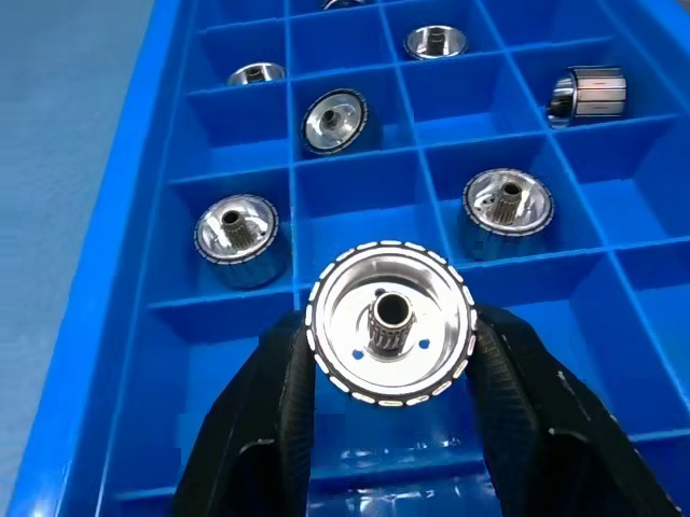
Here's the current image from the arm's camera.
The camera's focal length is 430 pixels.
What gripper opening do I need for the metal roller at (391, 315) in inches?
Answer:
Close to 1.5 in.
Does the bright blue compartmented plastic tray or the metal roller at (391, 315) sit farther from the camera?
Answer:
The bright blue compartmented plastic tray, I'd say.
